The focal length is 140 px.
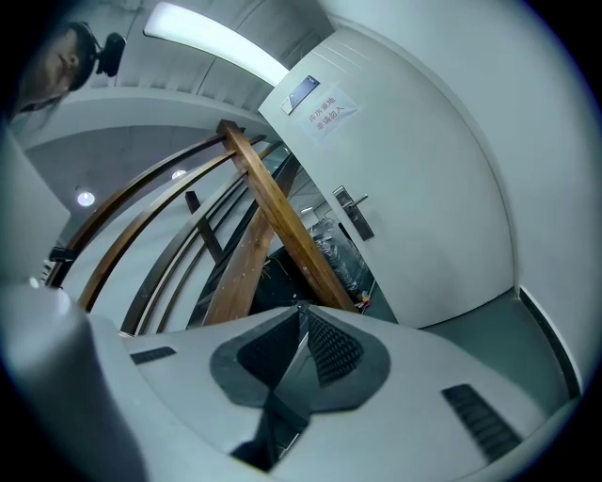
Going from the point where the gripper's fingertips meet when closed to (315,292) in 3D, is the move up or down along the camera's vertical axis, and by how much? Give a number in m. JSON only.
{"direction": "down", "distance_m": 0.363}

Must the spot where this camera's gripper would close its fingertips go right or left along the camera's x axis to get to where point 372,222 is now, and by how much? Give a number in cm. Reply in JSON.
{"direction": "right", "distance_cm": 40.5}

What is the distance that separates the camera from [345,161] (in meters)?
0.711

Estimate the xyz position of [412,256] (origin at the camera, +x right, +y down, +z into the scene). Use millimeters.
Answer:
(626, 96, 690)

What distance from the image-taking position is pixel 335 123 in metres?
0.656

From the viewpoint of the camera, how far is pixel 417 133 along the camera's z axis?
48.2 centimetres

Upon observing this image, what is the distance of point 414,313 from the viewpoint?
2.519 ft

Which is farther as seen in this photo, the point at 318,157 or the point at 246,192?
the point at 246,192

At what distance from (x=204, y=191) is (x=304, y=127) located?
213.9 cm

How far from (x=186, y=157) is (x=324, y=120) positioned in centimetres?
90.9

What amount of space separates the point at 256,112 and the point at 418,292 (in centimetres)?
235.1

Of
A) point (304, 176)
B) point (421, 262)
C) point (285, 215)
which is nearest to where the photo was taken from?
point (421, 262)

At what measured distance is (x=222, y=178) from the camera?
239.1 cm

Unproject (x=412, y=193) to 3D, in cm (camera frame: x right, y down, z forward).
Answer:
(55.8, -23.5, 59.8)

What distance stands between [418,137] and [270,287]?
156.4 centimetres

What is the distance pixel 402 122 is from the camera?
19.62 inches

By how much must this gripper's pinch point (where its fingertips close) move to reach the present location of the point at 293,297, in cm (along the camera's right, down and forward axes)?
(-9.5, 56.4, 135.7)

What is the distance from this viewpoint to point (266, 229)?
3.419 ft

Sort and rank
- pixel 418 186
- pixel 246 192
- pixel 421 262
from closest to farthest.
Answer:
pixel 418 186 < pixel 421 262 < pixel 246 192

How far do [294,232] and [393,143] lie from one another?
80.0 cm

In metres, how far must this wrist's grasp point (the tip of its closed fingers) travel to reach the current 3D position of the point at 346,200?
0.778

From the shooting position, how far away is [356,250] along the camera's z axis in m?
1.838

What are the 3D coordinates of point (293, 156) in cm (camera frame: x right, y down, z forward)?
(-15.5, -136.0, 213.4)

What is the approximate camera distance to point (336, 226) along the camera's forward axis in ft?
5.852

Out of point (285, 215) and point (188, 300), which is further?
point (188, 300)

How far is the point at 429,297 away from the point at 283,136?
4.661ft

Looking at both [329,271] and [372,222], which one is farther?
[329,271]
